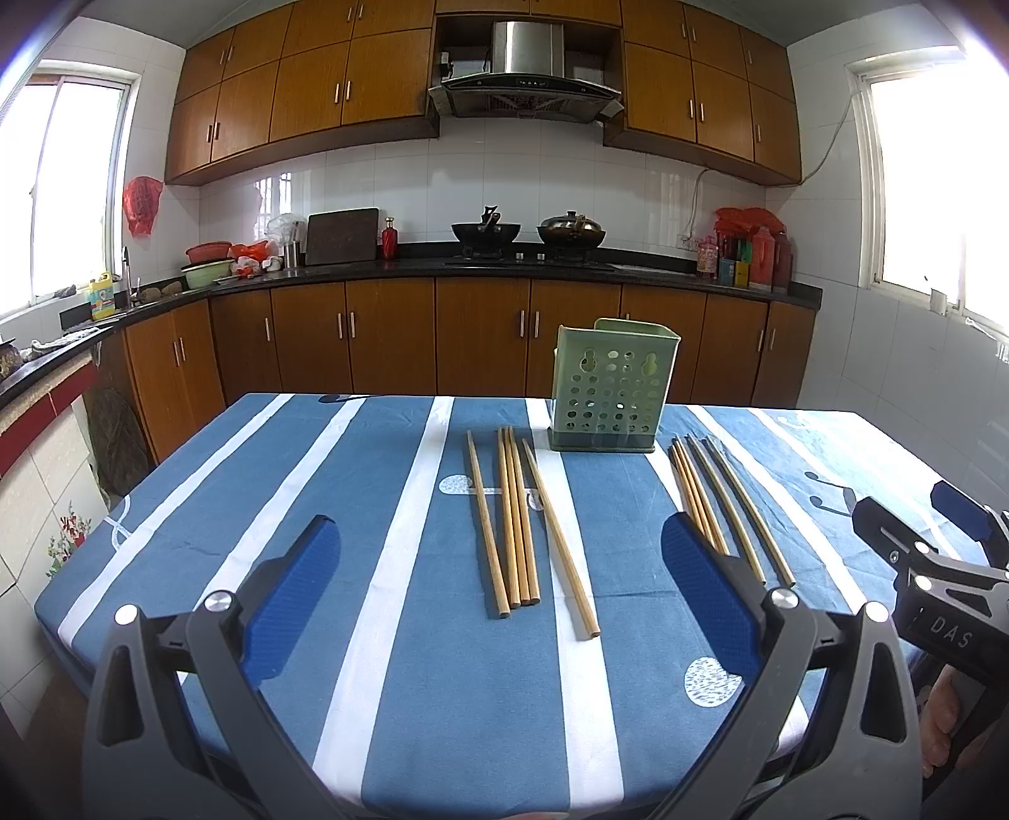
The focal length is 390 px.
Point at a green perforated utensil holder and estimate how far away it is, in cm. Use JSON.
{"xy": [615, 368], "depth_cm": 40.4}
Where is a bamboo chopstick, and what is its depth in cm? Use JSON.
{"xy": [474, 462], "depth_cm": 41.2}
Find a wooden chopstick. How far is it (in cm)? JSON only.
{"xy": [586, 613], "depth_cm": 23.4}
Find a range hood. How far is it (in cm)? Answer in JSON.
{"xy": [527, 84], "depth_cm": 123.4}
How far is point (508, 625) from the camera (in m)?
0.23
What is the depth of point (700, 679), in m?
0.18
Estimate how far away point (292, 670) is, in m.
0.17
